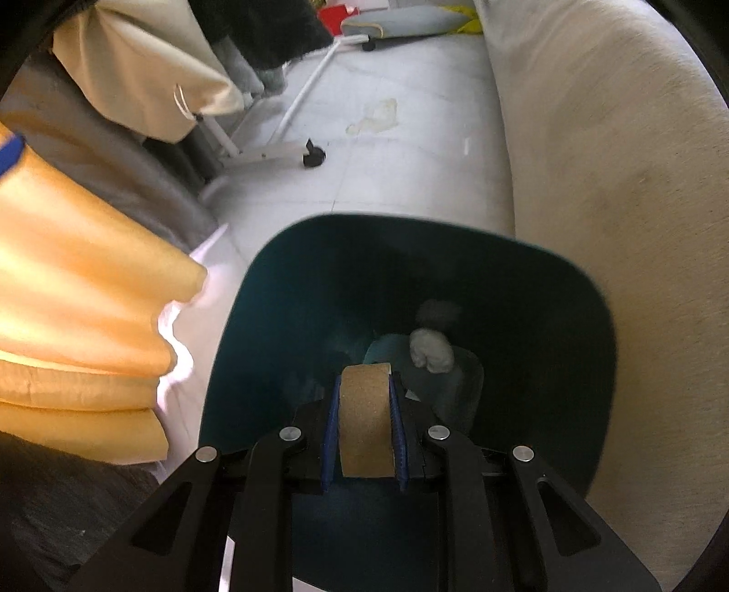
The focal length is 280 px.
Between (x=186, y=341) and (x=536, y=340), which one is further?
(x=186, y=341)

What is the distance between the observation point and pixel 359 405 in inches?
4.05

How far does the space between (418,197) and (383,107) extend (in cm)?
31.7

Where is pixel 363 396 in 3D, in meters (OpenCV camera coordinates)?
(0.000, 0.035, 0.105)

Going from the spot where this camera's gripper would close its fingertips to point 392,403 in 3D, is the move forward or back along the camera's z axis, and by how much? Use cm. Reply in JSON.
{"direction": "back", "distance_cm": 3.0}

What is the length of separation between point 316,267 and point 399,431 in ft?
0.465

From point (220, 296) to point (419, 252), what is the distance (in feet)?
1.566

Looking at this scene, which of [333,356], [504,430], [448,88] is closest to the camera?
[504,430]

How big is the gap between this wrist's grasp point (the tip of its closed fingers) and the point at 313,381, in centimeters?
16.1

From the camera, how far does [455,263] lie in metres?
0.169

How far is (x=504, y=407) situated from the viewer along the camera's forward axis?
256 millimetres

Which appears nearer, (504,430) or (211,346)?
(504,430)

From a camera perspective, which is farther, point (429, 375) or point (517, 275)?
point (429, 375)

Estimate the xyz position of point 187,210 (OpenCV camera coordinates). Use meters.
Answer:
(-0.355, -0.194, 0.455)

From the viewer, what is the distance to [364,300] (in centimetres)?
28.0

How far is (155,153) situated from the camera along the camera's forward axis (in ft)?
1.180

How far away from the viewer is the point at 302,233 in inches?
6.50

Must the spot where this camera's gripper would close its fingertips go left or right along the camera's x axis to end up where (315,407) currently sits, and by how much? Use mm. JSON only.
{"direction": "left", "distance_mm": 18}

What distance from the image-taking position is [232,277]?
523 mm

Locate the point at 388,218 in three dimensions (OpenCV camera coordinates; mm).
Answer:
(13, -48, 145)

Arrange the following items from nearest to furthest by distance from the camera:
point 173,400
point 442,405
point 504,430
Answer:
1. point 504,430
2. point 442,405
3. point 173,400

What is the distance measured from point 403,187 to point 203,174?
0.500 m

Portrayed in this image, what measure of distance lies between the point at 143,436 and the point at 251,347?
20.77 inches

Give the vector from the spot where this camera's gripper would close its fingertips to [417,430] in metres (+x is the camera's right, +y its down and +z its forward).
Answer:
(0.016, 0.002, -0.048)

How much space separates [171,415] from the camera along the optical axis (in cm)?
48.8

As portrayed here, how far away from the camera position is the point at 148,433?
0.428m

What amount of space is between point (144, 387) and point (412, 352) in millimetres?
575
